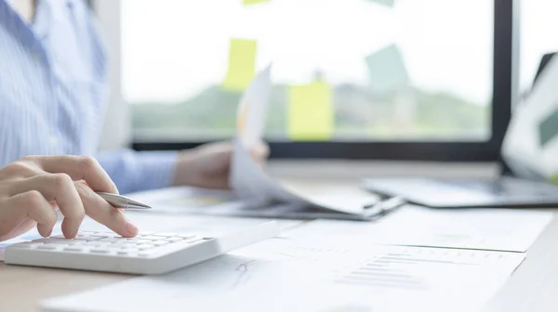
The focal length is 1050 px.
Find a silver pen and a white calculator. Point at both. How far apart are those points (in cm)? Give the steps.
Silver pen: at (123, 201), depth ≈ 75.0 cm
White calculator: at (133, 251), depth ≈ 69.2 cm
Difference across the image ≈ 3.4 cm
Depth difference = 75.0 - 69.2 = 5.8 cm
Total distance = √(difference across the image² + depth difference²) = √(3.4² + 5.8²) = 6.7 cm
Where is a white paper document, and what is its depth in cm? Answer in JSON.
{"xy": [438, 227], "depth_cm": 86.9}
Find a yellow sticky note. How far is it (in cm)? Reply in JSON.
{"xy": [310, 111], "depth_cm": 151.4}
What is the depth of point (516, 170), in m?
1.245
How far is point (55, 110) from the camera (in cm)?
116.2
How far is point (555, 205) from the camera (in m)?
1.012
